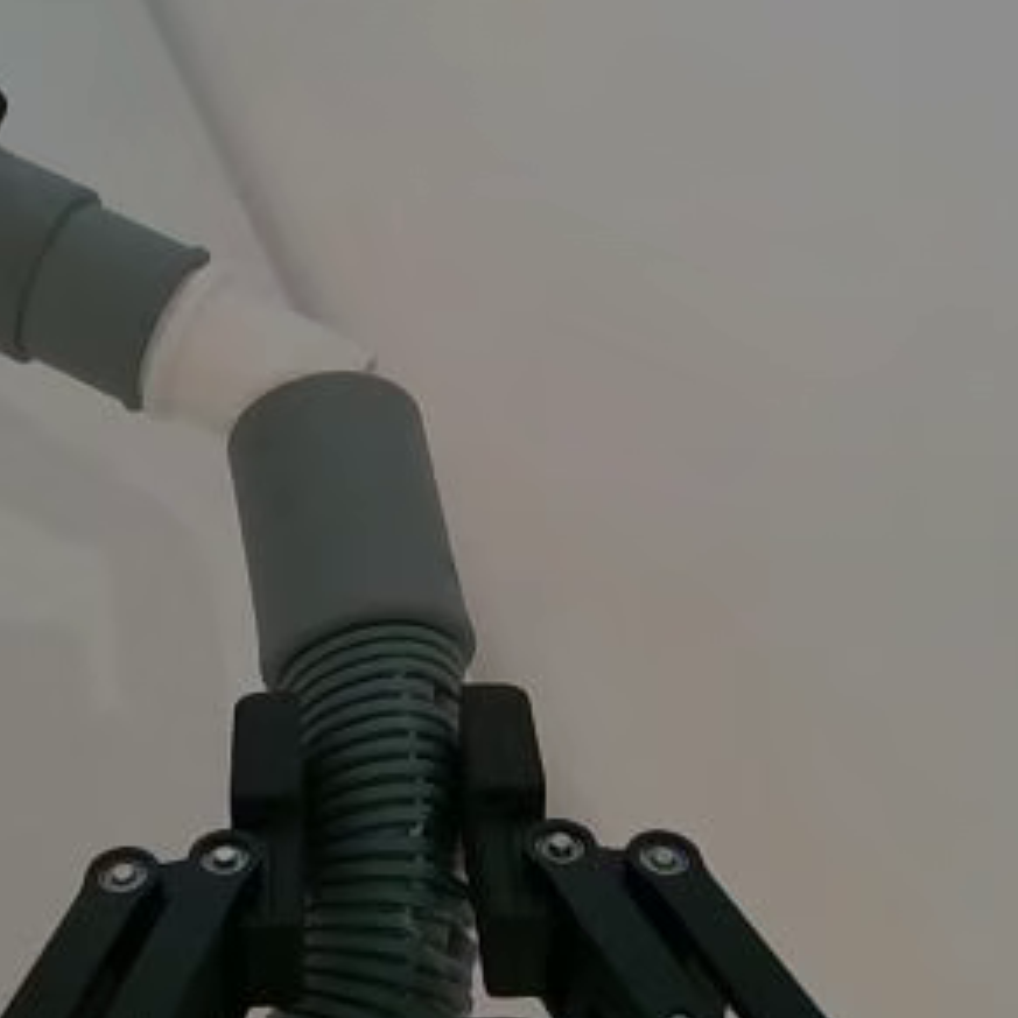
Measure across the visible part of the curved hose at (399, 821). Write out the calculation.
Actual span: about 1.7 cm
Opposite edges: (312, 823), (456, 820)
Span in the image = sqrt((456 - 312)^2 + (823 - 820)^2) = 144 px
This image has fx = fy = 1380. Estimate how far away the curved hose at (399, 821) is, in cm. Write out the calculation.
Distance from the camera = focal length * actual span / span in the image = 1380 * 1.7 / 144 = 16.3 cm
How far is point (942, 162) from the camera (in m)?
0.344
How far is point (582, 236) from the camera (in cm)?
36.7
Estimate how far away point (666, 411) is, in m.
0.350
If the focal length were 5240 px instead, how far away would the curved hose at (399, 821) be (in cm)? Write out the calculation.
Distance from the camera = focal length * actual span / span in the image = 5240 * 1.7 / 144 = 61.9 cm
